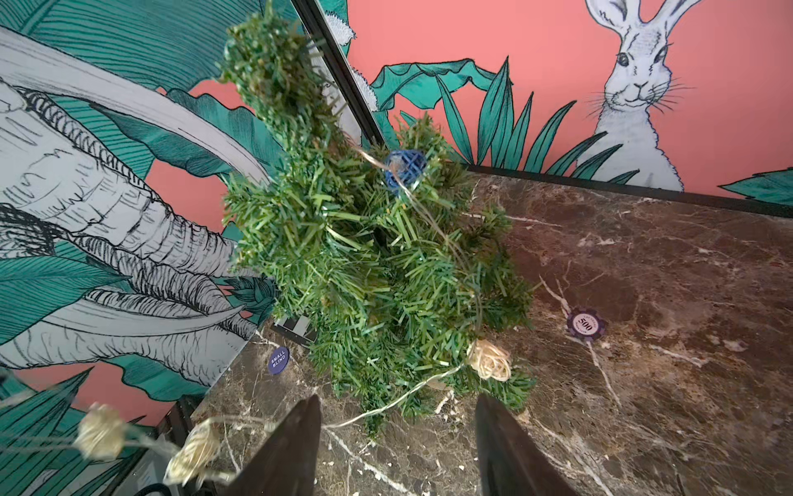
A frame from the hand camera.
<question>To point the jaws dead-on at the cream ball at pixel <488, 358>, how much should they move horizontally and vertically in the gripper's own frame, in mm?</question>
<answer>right 64, down 56</answer>
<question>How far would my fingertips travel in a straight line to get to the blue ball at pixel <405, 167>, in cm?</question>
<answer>12.9</answer>
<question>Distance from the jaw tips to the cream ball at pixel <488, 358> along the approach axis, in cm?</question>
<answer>7.8</answer>
